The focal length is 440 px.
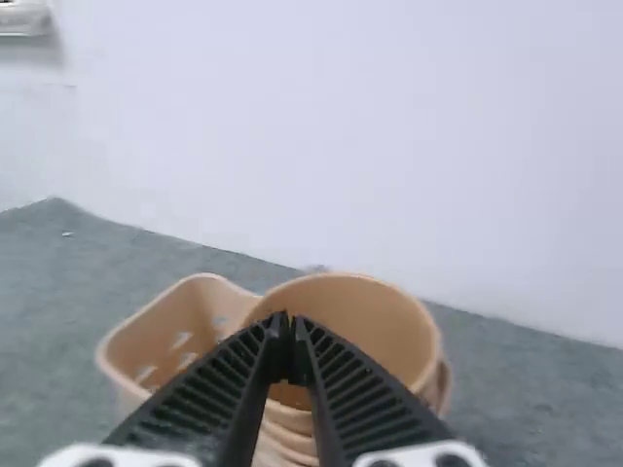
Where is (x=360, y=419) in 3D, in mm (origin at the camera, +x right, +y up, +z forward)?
(10, -37, 86)

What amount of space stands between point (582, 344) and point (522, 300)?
0.064 metres

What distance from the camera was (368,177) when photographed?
44.7cm

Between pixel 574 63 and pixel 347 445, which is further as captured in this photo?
pixel 574 63

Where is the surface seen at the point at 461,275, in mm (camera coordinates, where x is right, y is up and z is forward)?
(161, -49, 463)

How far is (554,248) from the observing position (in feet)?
1.317

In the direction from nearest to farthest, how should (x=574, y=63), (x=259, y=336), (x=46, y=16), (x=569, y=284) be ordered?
(x=259, y=336)
(x=574, y=63)
(x=569, y=284)
(x=46, y=16)

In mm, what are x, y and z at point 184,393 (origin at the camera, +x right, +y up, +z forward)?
(-26, -34, 92)

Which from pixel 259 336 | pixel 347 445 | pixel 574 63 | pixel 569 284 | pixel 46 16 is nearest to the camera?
pixel 347 445

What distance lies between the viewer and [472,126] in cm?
38.0

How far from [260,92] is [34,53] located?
333 millimetres

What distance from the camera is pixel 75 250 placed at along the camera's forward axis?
2.055ft

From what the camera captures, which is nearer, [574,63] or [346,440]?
[346,440]

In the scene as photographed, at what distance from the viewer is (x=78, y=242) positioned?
0.644 meters

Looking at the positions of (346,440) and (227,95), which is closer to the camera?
(346,440)

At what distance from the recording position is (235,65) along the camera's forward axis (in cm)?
44.4

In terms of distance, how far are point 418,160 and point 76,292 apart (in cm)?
43.6

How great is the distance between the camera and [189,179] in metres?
0.567

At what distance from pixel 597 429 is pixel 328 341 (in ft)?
1.117

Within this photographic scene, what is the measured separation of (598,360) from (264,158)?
0.379 meters

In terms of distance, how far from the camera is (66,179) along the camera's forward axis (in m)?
0.689

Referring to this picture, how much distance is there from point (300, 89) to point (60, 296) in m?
0.385

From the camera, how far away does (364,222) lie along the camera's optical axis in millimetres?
480
